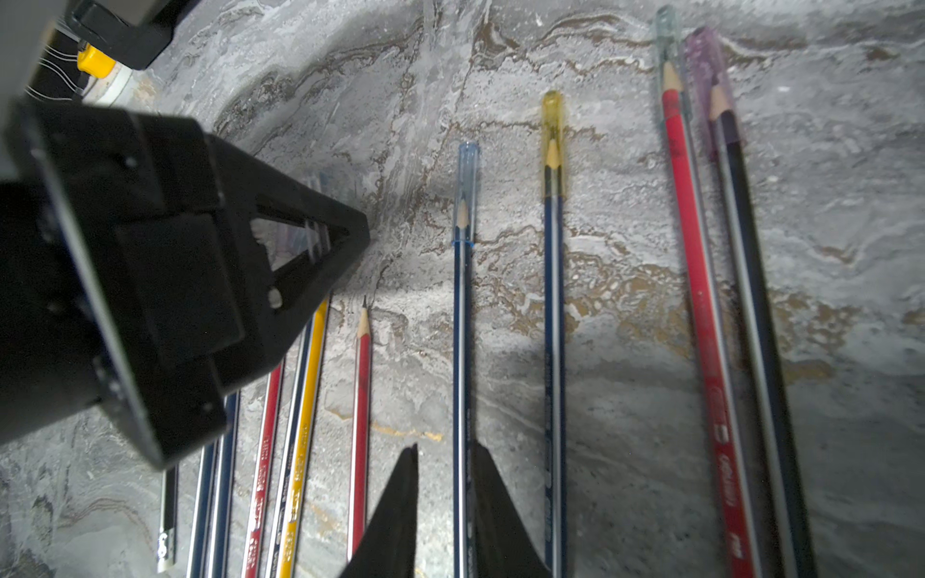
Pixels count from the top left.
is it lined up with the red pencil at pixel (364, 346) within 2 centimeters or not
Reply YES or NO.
NO
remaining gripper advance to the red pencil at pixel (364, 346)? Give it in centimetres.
Around 6.8 centimeters to go.
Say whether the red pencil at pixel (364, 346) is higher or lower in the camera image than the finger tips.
In the camera image, the red pencil at pixel (364, 346) appears higher than the finger tips.
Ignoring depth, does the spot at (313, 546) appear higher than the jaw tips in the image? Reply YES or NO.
NO.
